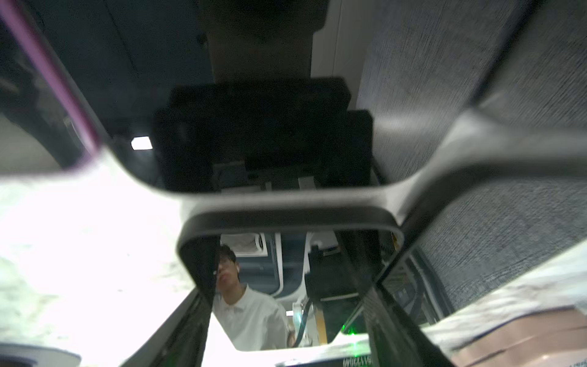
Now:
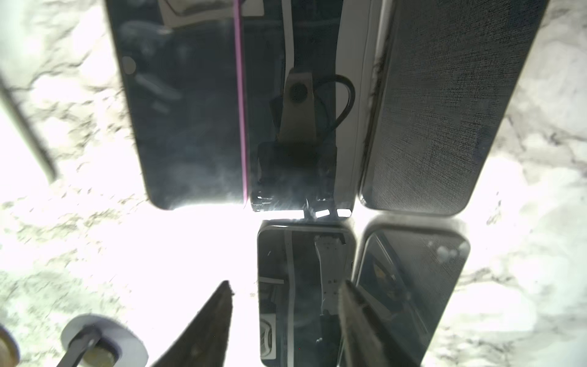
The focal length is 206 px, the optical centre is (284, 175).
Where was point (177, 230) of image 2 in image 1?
out of view
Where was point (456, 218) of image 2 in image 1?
out of view
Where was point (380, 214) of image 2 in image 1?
[489, 138]
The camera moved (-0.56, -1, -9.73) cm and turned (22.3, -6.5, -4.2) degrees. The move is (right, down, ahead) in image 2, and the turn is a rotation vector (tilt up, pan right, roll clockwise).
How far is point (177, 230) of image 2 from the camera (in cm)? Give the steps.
Match in image 1: out of view, so can't triangulate
Estimated depth: about 15.8 cm
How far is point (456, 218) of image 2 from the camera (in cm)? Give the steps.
Match in image 1: out of view, so can't triangulate
Estimated depth: about 14.5 cm
